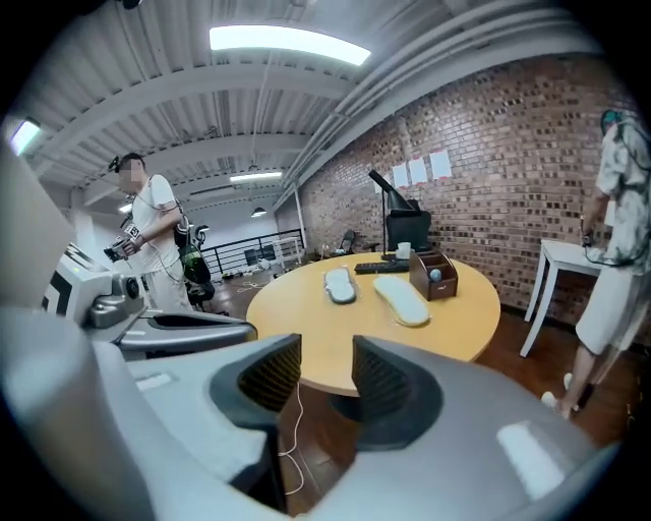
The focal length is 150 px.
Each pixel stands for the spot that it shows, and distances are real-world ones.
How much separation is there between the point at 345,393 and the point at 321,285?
469 millimetres

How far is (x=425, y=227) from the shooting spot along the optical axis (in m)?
1.387

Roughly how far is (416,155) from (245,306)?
3.171 metres

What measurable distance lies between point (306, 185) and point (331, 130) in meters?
2.276

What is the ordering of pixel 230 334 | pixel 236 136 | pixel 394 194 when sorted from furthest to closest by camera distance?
1. pixel 236 136
2. pixel 394 194
3. pixel 230 334

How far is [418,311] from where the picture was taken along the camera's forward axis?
0.332m

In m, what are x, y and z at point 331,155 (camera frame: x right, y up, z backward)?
(0.076, 2.225, -2.860)

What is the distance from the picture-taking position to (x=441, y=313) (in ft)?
1.089

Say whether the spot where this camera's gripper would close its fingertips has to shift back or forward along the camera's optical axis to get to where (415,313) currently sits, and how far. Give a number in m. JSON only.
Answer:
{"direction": "forward", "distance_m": 0.223}

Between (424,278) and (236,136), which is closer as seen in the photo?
(424,278)

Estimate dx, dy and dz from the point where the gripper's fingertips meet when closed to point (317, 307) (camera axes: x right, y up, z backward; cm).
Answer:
(-2.4, -10.2, -37.6)

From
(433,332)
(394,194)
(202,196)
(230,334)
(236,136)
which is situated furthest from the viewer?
(202,196)

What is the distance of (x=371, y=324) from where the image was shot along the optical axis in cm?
36.3

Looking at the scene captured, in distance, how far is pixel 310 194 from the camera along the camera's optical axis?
4.220 meters

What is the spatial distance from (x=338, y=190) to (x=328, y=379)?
3261mm

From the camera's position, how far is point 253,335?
4.77 inches

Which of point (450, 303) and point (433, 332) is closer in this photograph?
point (433, 332)

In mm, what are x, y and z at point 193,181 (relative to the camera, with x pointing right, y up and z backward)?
(-3731, 2198, -3169)

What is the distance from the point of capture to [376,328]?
1.131ft

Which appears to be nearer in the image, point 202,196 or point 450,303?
point 450,303

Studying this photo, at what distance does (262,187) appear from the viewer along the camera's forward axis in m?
4.586

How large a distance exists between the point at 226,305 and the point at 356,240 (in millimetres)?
2658

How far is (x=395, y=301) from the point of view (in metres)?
0.390

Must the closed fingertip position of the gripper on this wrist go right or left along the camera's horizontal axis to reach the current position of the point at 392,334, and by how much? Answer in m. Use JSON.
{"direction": "right", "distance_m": 0.154}

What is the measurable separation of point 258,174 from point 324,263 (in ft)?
10.405

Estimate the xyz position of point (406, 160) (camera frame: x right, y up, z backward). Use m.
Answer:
(0.992, 1.260, -1.597)

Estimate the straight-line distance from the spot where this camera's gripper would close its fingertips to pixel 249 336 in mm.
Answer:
62
